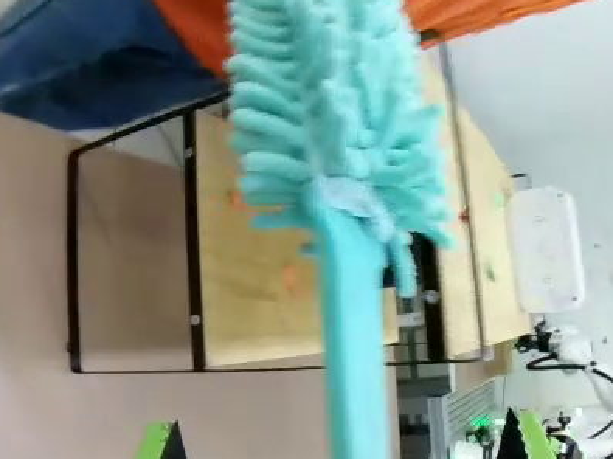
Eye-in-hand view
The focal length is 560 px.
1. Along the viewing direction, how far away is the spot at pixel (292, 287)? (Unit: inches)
Approximately 20.4 inches.
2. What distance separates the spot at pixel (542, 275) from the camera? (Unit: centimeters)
Approximately 55.2 centimeters.
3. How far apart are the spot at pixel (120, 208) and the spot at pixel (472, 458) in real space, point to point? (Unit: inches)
Approximately 74.9 inches.
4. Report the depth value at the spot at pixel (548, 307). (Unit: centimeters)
Approximately 56.1 centimeters.
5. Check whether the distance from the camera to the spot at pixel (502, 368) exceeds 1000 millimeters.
Yes.
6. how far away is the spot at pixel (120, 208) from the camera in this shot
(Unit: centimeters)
Approximately 55.8 centimeters.
